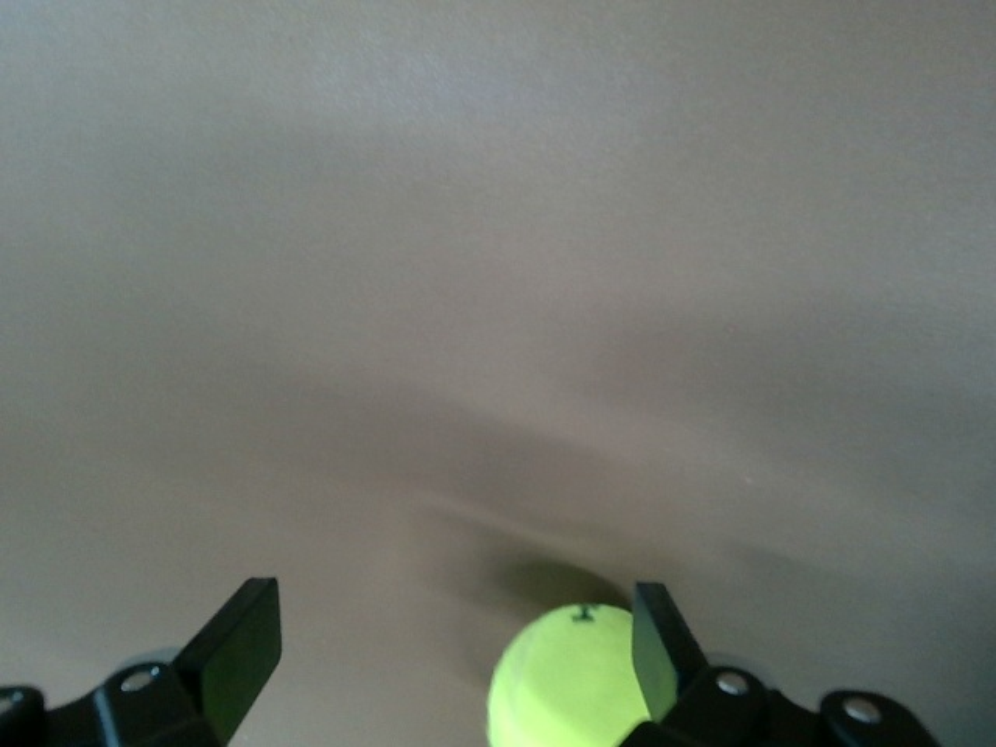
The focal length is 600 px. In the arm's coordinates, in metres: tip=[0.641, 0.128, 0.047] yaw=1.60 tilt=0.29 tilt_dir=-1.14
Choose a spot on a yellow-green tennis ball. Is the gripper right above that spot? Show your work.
Yellow-green tennis ball: at (565, 688)
Where the gripper would land: (506, 515)
Gap right in the picture ≈ 0.029 m
Gap up in the picture ≈ -0.024 m
Picture right, in the arm's axes = (cos(yaw), sin(yaw)) = (cos(1.60), sin(1.60)) = (-0.029, 1.000)
Picture up, in the arm's axes = (-sin(yaw), cos(yaw)) = (-1.000, -0.029)
Move = gap right × picture right + gap up × picture up = 0.029 × (-0.029, 1.000) + (-0.024) × (-1.000, -0.029) = (0.023, 0.030) m
New position = tip + move = (0.641, 0.128) + (0.023, 0.030) = (0.664, 0.158) m
Distance to move = √(0.023² + 0.030²) = 0.038 m
Lined up (within 0.02 m)? 0.038 ≥ 0.02, so no
